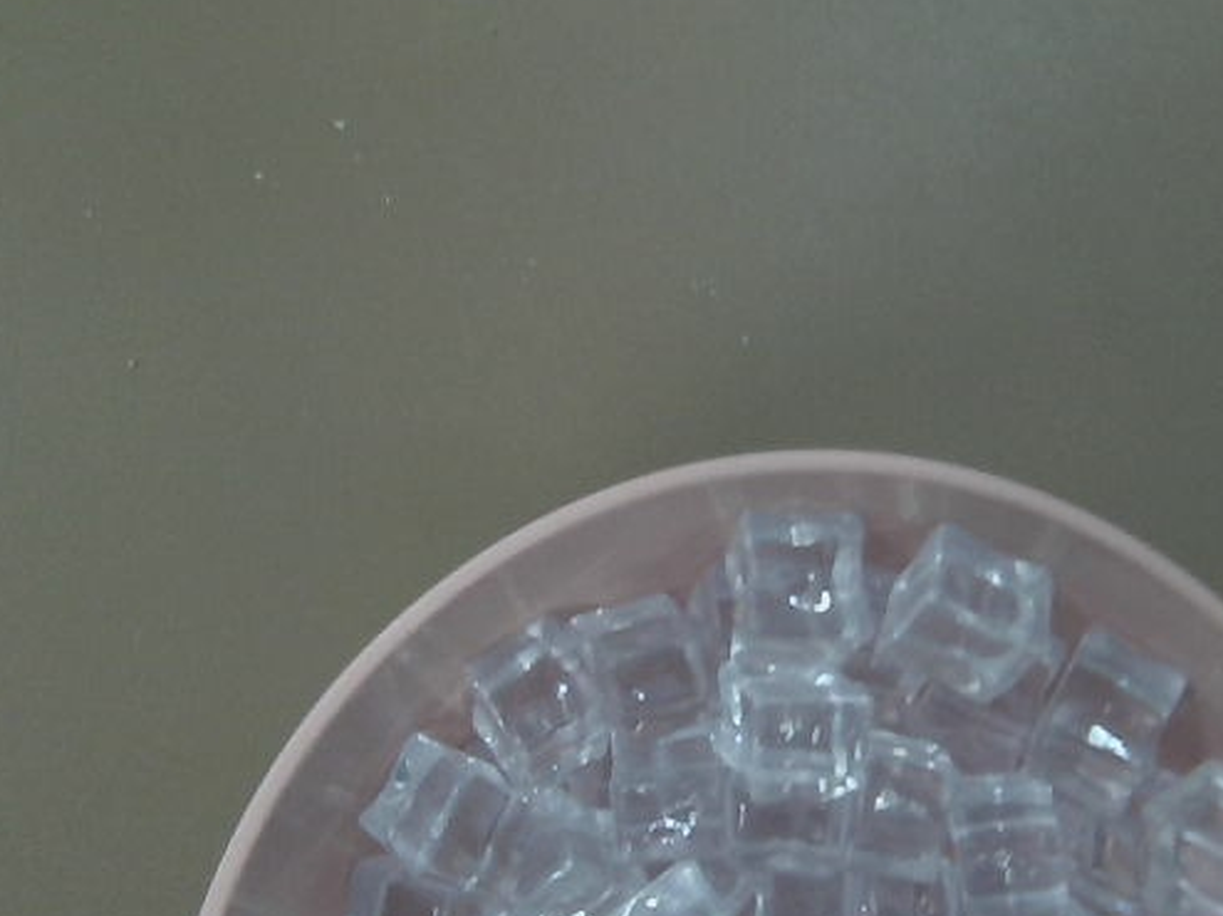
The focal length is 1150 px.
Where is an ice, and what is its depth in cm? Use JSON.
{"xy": [969, 605], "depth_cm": 20.7}
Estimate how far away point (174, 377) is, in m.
0.284
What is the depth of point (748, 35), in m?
0.316
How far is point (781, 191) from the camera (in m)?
0.307
